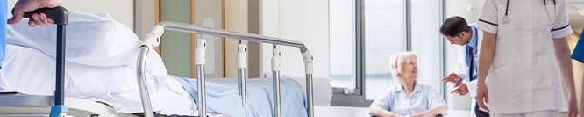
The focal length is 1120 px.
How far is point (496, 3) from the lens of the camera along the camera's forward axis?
469 cm

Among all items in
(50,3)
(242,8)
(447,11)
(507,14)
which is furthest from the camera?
(447,11)

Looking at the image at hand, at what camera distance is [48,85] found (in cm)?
303

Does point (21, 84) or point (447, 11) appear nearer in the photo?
point (21, 84)

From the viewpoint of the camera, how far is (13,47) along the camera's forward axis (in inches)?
118

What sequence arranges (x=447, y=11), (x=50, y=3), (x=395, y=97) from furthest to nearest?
(x=447, y=11)
(x=395, y=97)
(x=50, y=3)

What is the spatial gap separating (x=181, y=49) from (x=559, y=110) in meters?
2.09

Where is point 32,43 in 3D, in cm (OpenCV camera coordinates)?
(-72, -4, 305)

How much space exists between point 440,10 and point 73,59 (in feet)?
24.8

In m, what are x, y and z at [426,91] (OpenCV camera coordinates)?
(0.88, 0.22, 7.42)

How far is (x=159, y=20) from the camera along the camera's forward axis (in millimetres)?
5782

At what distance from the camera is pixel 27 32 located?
3.06 meters

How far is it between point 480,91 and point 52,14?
253 cm

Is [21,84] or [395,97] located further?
[395,97]

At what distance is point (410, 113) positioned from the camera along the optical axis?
7351 millimetres

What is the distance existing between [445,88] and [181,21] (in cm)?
492

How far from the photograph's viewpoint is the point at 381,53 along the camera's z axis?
8.85 m

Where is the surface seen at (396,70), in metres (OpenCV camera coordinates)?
(0.70, 0.08, 7.54)

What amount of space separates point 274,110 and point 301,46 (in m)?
0.33

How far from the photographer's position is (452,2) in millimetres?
10421

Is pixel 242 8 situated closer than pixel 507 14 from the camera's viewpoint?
No

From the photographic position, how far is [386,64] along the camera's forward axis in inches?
356

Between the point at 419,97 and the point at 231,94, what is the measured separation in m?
3.76
